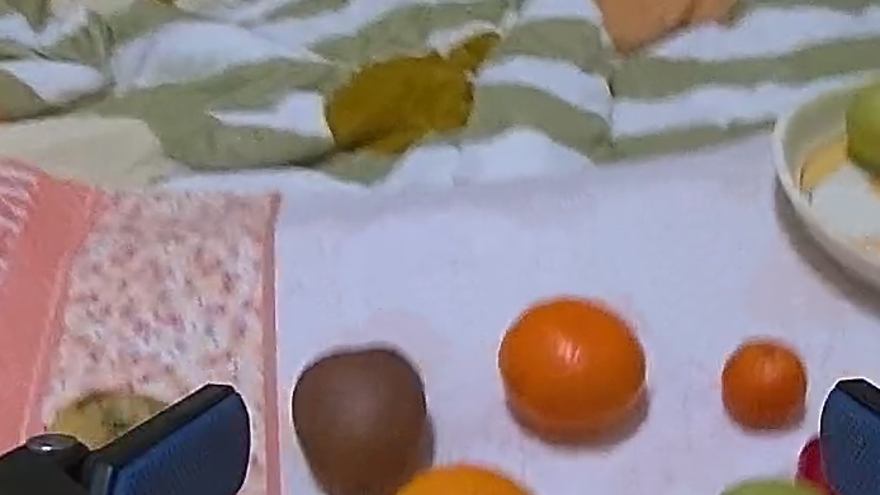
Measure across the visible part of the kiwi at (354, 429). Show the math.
True size ≈ 5.0 cm
Edges: (298, 437), (427, 419)
Apparent size = sqrt((427 - 298)^2 + (437 - 419)^2) = 130 px
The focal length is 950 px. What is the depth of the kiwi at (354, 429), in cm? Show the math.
Distance from the camera = focal length * true size / apparent size = 950 * 5.0 / 130 = 36.5 cm
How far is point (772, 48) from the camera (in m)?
1.031
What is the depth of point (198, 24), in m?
0.982
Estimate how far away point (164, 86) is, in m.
0.950
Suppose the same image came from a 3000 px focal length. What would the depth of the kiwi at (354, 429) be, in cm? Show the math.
Distance from the camera = focal length * true size / apparent size = 3000 * 5.0 / 130 = 115.4 cm
